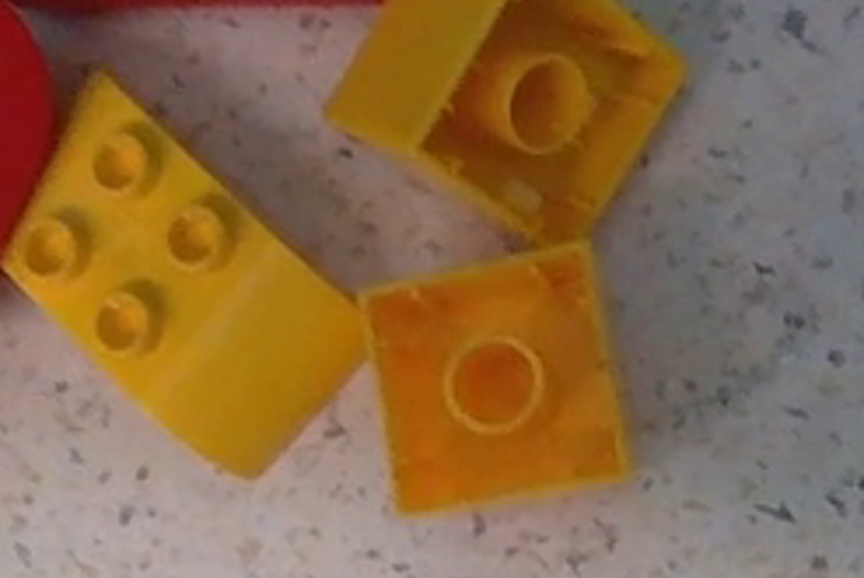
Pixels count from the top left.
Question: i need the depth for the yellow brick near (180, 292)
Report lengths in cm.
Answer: About 19.5 cm.

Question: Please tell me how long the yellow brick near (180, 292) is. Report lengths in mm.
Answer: About 53 mm.

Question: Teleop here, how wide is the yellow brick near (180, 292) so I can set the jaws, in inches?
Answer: About 1.2 in.

